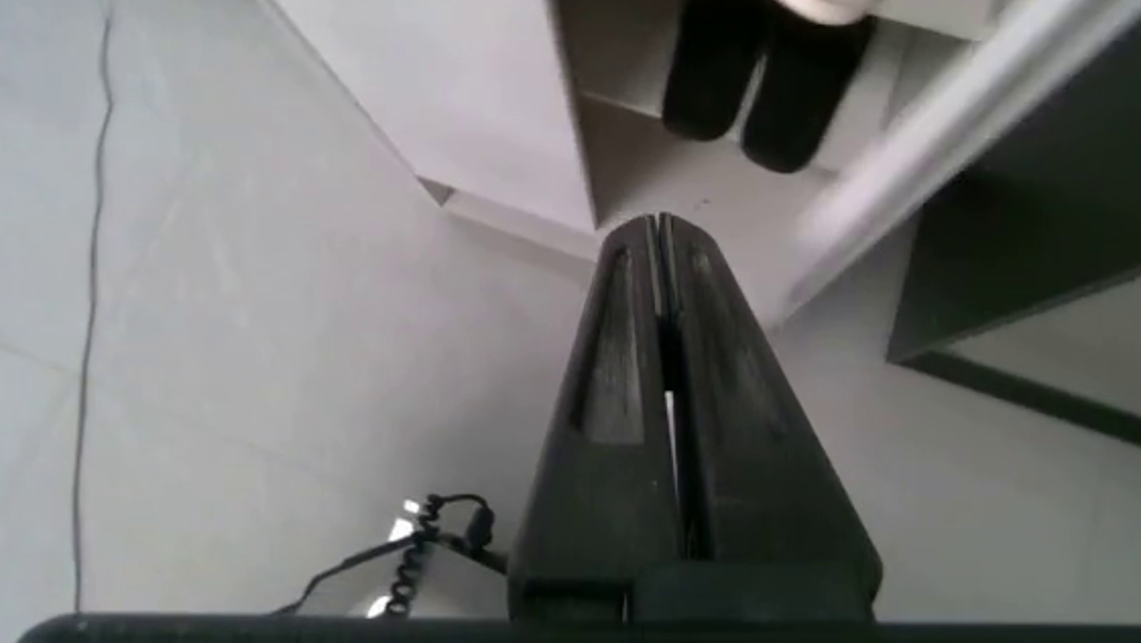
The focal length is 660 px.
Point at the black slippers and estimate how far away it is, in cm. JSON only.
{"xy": [712, 74], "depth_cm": 74.4}
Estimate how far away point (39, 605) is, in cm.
113.0
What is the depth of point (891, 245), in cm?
110.2
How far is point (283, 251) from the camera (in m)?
1.190
